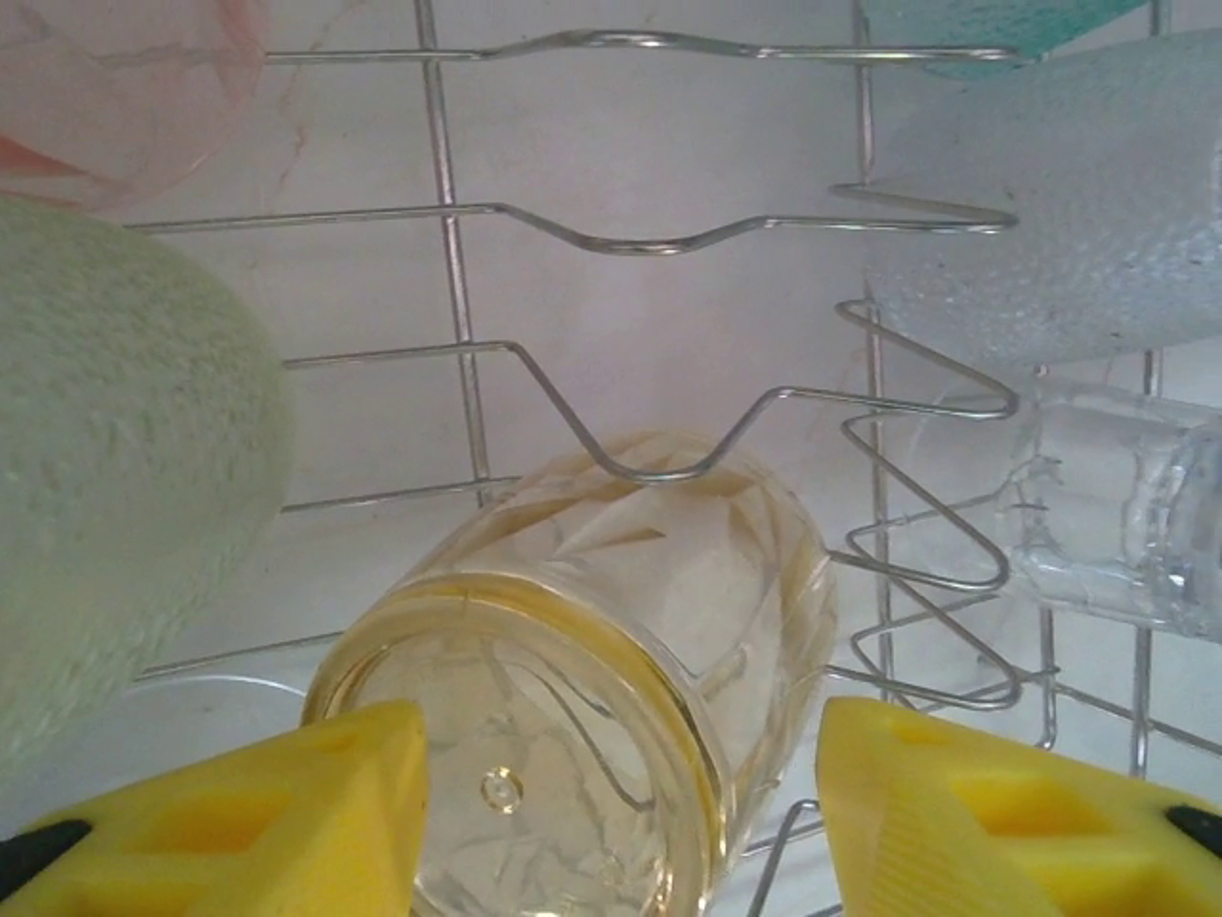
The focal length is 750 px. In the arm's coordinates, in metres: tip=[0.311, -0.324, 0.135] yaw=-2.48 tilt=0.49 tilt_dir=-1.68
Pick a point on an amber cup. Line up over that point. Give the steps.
Amber cup: at (592, 669)
Where the gripper would land: (612, 722)
Offset right in the picture ≈ -0.002 m
Offset up in the picture ≈ 0.007 m
Picture right, in the arm's axes = (cos(yaw), sin(yaw)) = (cos(-2.48), sin(-2.48)) = (-0.789, -0.614)
Picture up, in the arm's axes = (-sin(yaw), cos(yaw)) = (0.614, -0.789)
Move = offset right × picture right + offset up × picture up = -0.002 × (-0.789, -0.614) + 0.007 × (0.614, -0.789) = (0.006, -0.004) m
Target = tip + move = (0.311, -0.324) + (0.006, -0.004) = (0.317, -0.328) m
Distance to move = √(0.006² + (-0.004)²) = 0.007 m
Lined up before moving (within 0.02 m)? 0.007 < 0.02, so yes
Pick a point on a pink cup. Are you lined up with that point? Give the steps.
Pink cup: at (117, 96)
Where the gripper would land: (612, 722)
Offset right in the picture ≈ -0.074 m
Offset up in the picture ≈ 0.106 m
Picture right, in the arm's axes = (cos(yaw), sin(yaw)) = (cos(-2.48), sin(-2.48)) = (-0.789, -0.614)
Picture up, in the arm's axes = (-sin(yaw), cos(yaw)) = (0.614, -0.789)
Move = offset right × picture right + offset up × picture up = -0.074 × (-0.789, -0.614) + 0.106 × (0.614, -0.789) = (0.123, -0.038) m
Target = tip + move = (0.311, -0.324) + (0.123, -0.038) = (0.434, -0.362) m
Distance to move = √(0.123² + (-0.038)²) = 0.129 m
Lined up (within 0.02 m)? 0.129 ≥ 0.02, so no
